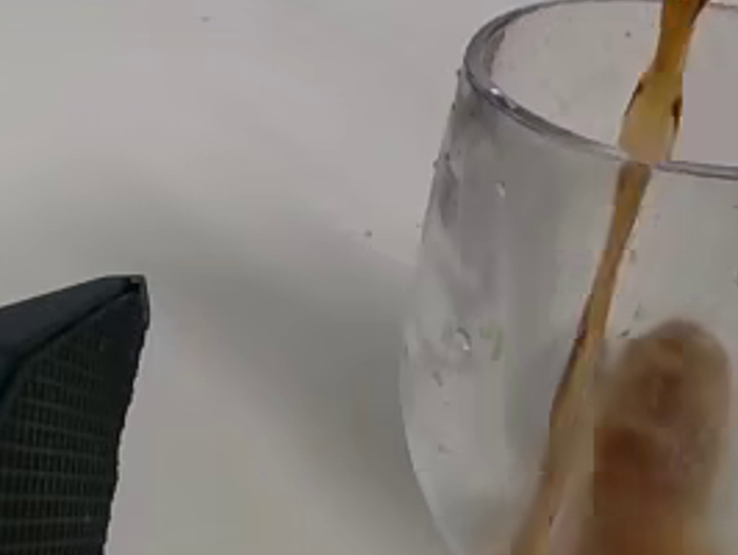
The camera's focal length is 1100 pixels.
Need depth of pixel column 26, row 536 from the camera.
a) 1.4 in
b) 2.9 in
b) 2.9 in
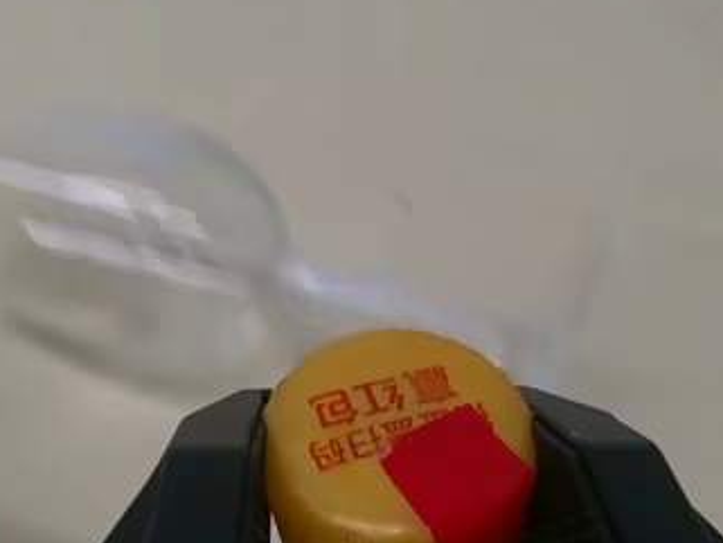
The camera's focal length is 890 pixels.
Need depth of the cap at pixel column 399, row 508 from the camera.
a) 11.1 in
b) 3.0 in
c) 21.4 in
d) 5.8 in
b) 3.0 in
